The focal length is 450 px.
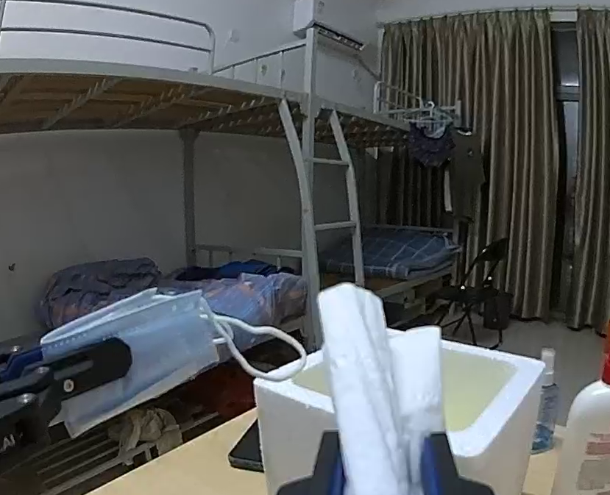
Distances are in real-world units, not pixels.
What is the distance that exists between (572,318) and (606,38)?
2.349 metres

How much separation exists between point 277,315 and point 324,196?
201.4 centimetres

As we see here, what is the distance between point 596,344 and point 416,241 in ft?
5.284

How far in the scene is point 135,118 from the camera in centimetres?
208.4

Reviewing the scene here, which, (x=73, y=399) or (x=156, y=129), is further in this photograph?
(x=156, y=129)

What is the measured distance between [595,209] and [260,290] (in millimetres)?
2697

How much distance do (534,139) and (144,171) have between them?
2.868 m

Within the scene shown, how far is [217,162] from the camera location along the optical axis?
2880mm

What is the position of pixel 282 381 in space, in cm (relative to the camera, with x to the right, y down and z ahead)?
(-1.7, 9.6, 31.7)

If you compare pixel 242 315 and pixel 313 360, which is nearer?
pixel 313 360

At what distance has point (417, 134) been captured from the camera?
2.861 m

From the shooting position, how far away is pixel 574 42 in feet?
9.948

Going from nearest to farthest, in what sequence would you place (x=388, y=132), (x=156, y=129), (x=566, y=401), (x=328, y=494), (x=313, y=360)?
1. (x=328, y=494)
2. (x=313, y=360)
3. (x=566, y=401)
4. (x=156, y=129)
5. (x=388, y=132)

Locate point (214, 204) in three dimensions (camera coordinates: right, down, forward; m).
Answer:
(-0.586, -0.285, 2.886)

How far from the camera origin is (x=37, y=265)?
201.7 centimetres

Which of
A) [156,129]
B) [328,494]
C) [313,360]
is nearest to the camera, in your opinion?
[328,494]

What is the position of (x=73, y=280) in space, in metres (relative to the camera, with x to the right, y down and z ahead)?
(-1.117, 0.110, 1.971)

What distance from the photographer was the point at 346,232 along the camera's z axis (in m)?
3.618

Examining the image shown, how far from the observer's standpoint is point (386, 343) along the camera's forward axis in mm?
130

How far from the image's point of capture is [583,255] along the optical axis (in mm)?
3013

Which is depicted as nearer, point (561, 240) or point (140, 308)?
point (140, 308)

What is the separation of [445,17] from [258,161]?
2.222 metres

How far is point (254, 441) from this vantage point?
0.497 m
